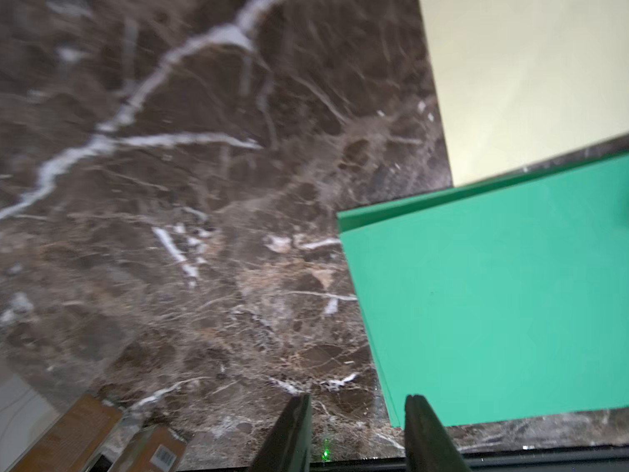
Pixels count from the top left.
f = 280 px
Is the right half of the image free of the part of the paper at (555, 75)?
No
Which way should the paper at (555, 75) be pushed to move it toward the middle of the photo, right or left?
Left
